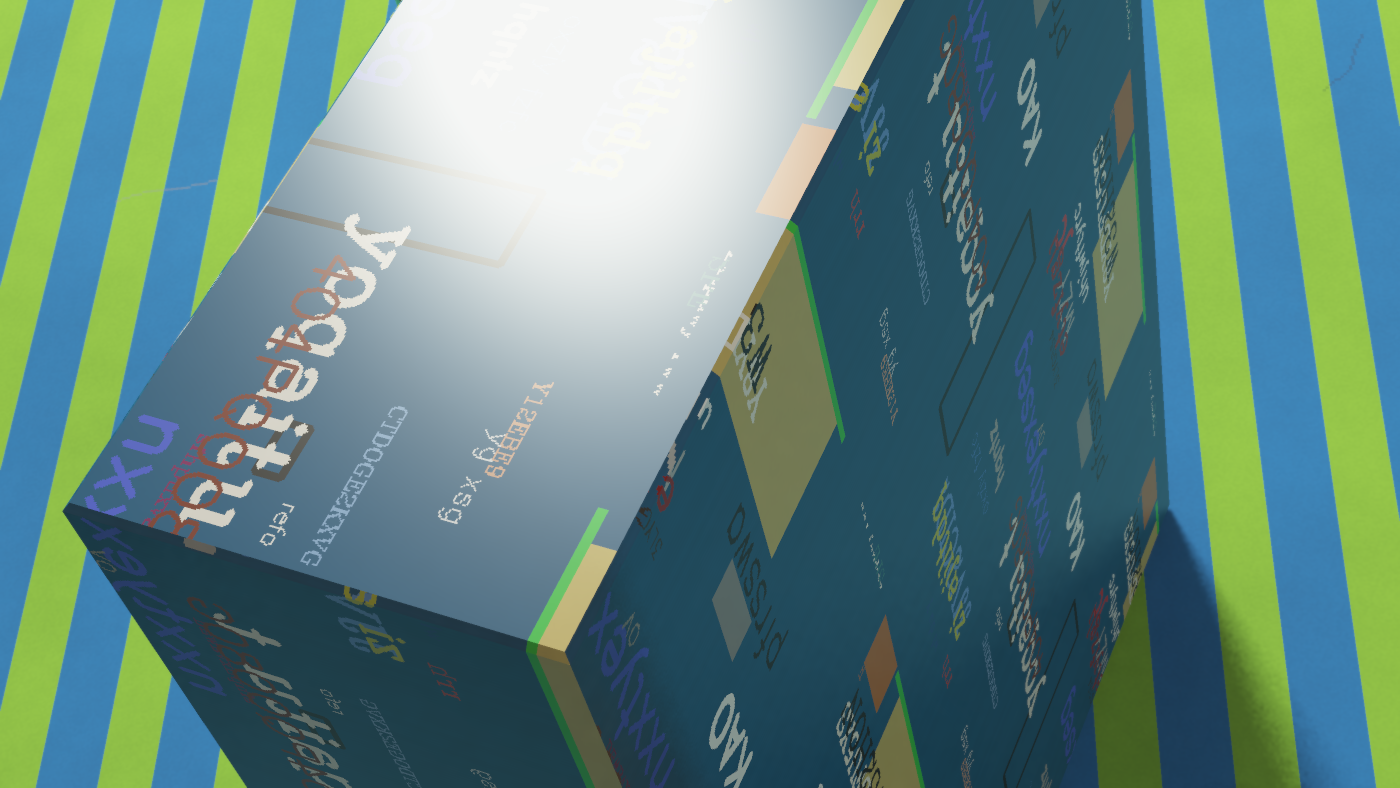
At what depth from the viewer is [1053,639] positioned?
0.415 meters

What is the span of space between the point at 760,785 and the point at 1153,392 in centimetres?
16.8

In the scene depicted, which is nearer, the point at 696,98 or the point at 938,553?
the point at 696,98

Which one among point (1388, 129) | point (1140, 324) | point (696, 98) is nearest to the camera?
point (696, 98)

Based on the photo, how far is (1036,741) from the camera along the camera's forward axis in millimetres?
420

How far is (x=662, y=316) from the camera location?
260 millimetres

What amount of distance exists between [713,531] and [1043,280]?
0.110 meters

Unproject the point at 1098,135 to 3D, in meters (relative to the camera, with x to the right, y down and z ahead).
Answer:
(0.058, -0.038, 0.368)

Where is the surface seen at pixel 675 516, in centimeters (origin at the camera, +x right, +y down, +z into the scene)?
(-0.2, 1.2, 25.3)

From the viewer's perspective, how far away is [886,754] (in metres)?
0.341

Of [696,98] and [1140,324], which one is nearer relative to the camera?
[696,98]

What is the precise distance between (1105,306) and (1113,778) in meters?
0.096

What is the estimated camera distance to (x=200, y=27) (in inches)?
23.90

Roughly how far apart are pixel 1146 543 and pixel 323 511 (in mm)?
244

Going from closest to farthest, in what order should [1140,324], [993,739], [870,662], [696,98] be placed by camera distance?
1. [696,98]
2. [870,662]
3. [993,739]
4. [1140,324]

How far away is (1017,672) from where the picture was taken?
0.398 meters

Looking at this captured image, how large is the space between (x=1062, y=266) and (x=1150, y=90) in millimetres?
186

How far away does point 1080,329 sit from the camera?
0.384 m

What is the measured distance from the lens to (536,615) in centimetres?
24.1

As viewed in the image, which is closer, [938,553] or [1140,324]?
[938,553]

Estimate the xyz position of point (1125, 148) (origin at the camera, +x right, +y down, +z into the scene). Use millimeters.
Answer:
(65, -37, 384)

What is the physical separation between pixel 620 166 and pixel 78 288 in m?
0.316

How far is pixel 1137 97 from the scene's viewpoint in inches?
15.09
